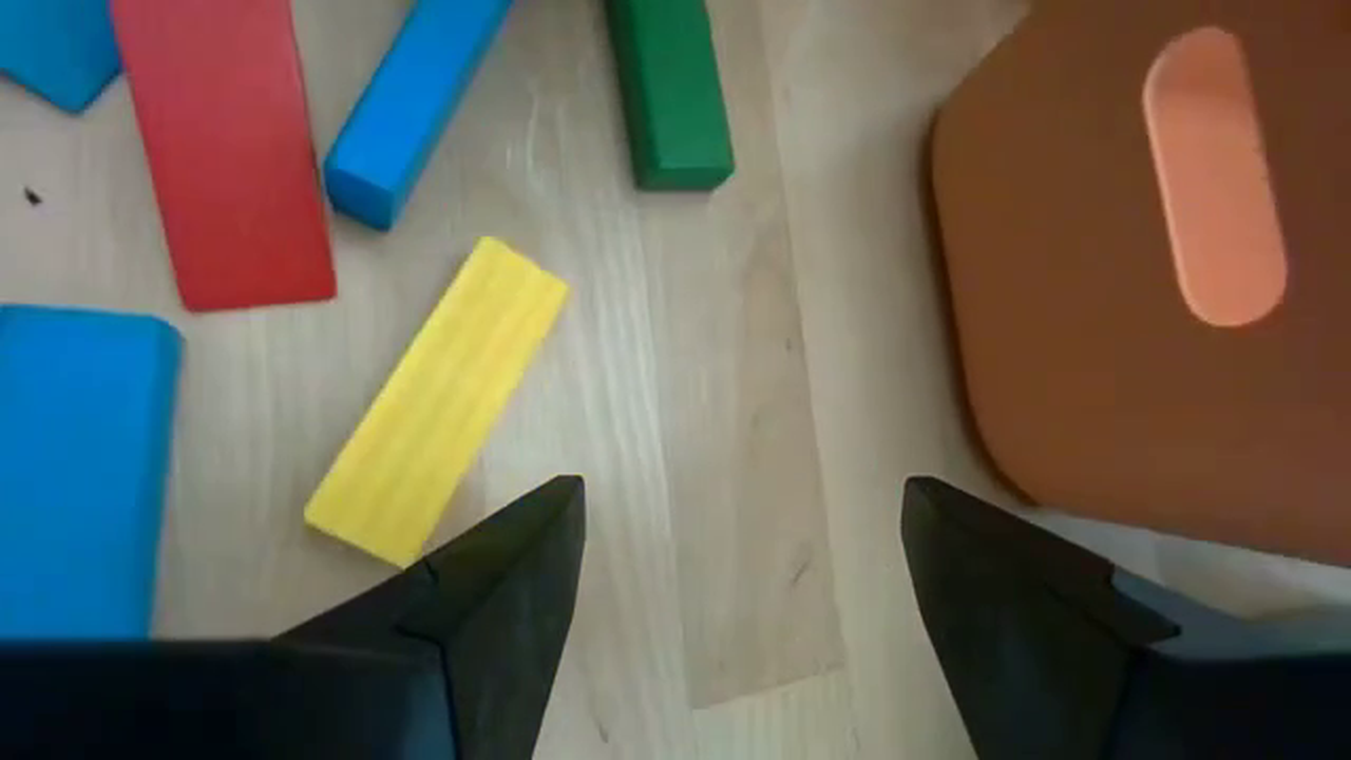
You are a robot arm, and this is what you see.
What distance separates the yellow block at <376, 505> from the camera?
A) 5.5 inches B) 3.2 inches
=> A
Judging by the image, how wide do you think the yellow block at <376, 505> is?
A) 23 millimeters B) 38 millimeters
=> A
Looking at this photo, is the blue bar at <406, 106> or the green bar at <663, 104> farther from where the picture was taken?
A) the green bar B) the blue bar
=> A
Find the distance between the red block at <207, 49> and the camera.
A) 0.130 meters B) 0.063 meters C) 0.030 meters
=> A
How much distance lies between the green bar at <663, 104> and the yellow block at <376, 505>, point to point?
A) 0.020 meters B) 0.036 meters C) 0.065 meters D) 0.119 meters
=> D
